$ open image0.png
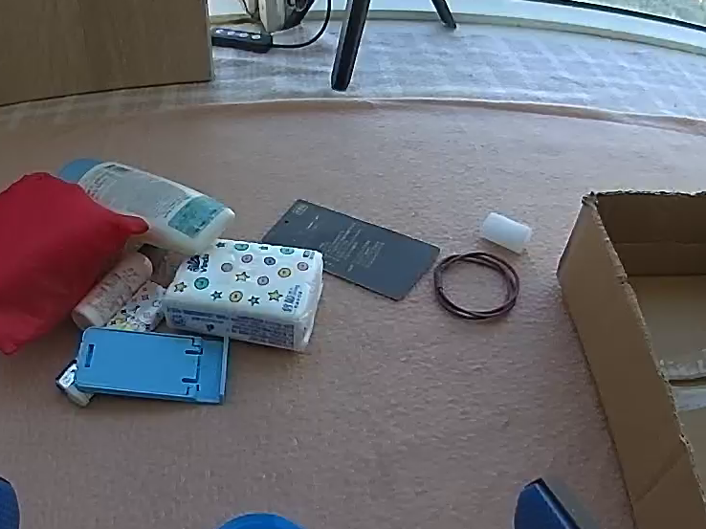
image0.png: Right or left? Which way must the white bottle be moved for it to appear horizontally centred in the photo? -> Right.
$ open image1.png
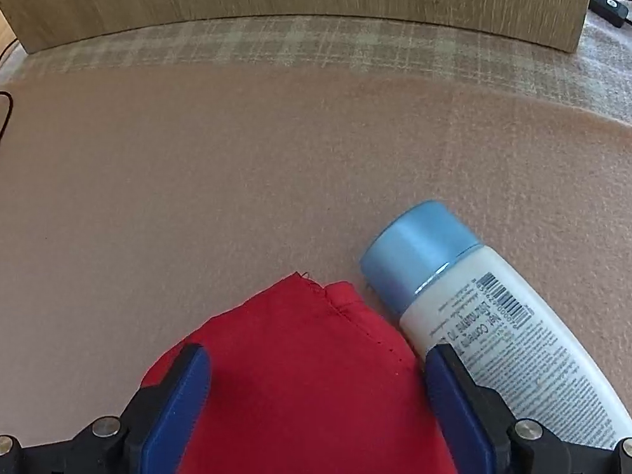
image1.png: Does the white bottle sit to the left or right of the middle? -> Right.
